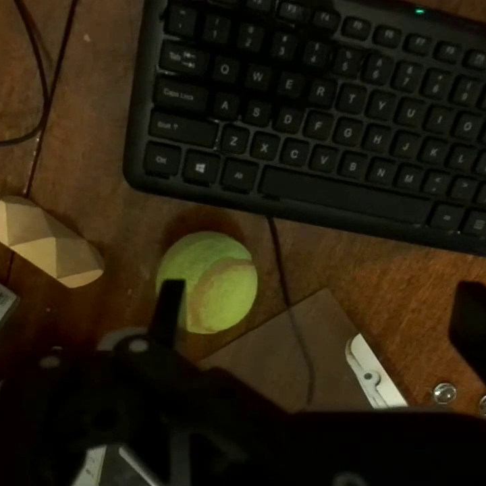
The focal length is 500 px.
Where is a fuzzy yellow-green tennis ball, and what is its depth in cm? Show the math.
Location: (206, 258)
Edge pixels: (179, 240), (240, 320)
Size in the image = sqrt((240 - 179)**2 + (320 - 240)**2) = 101 px
Actual size ~ 6.0 cm
Distance = focal length * actual size / size in the image = 500 * 6.0 / 101 = 29.7 cm
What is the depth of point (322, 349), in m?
0.363
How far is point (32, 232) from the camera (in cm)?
30.3
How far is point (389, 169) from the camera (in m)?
0.309
